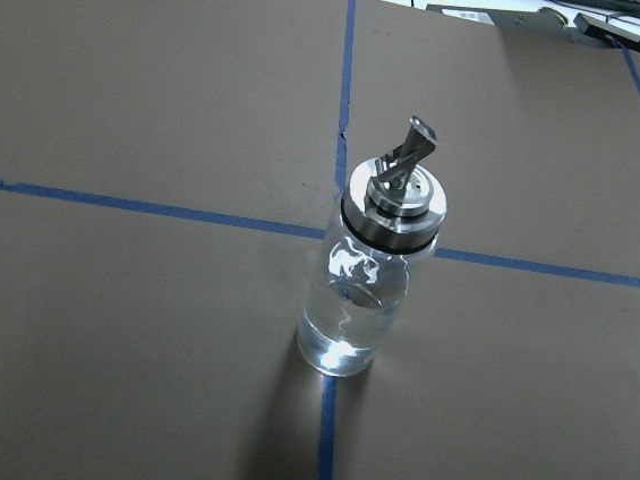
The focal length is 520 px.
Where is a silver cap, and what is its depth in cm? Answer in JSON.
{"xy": [392, 202], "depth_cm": 25.1}
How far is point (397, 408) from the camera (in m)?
0.364
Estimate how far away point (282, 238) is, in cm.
43.0
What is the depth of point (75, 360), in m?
0.337
